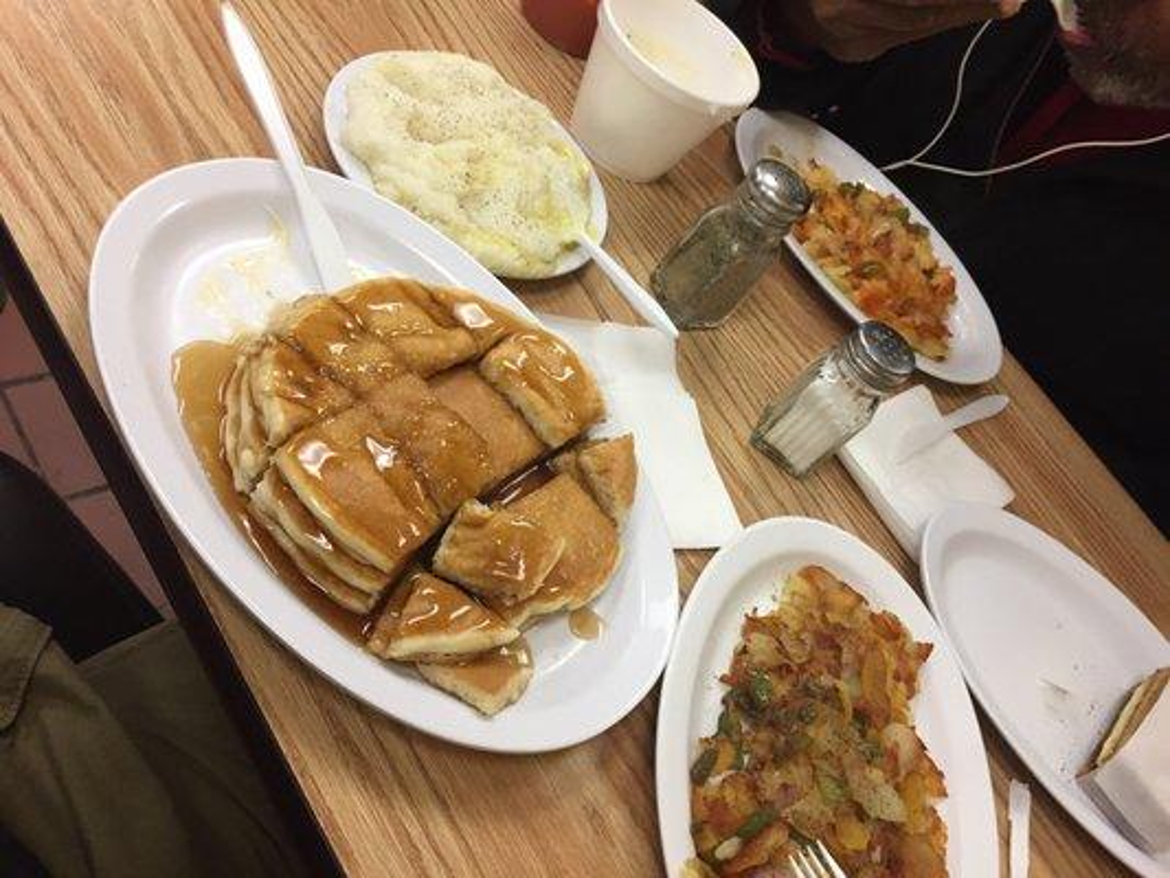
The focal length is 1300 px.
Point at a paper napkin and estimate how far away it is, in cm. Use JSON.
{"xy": [657, 426], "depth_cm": 62.7}
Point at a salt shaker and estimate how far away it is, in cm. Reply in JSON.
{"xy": [729, 246], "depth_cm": 66.0}
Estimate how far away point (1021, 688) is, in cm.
67.0
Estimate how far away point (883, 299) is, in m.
0.775
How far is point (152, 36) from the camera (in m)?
0.602
